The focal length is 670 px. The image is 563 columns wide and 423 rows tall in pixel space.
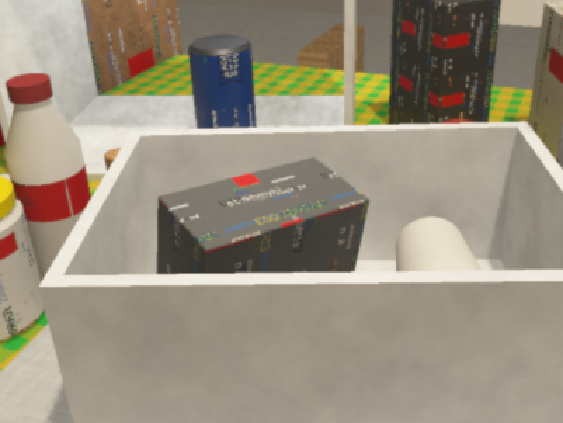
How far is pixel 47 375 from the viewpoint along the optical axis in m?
0.459

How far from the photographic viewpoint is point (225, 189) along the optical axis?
42.2 cm

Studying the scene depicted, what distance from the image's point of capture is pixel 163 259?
42.5 centimetres

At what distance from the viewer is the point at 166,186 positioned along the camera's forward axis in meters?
0.528

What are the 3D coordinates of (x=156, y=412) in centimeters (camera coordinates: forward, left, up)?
(38.4, 7.1, -11.3)

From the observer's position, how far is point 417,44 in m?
0.704

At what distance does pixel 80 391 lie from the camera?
378 millimetres

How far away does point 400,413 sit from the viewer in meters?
0.377

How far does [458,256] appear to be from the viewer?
442 mm

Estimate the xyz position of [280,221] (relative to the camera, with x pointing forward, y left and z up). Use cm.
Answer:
(39.9, 0.1, -0.6)

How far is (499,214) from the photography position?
529 mm
